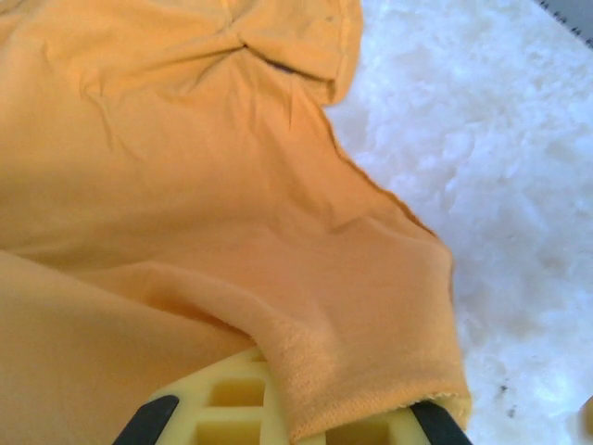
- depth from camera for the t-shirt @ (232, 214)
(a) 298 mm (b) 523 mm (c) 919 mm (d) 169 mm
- a
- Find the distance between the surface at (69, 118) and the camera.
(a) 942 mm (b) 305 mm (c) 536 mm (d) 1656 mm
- b
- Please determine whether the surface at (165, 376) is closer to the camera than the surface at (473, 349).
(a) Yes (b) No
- a
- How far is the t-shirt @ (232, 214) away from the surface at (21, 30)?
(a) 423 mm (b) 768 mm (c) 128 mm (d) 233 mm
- d
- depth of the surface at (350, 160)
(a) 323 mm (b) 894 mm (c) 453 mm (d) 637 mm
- a
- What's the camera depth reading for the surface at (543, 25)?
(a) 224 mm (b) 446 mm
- b
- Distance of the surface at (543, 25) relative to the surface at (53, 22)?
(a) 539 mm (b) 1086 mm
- a
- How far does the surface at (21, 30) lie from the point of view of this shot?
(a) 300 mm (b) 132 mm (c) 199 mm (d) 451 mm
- a
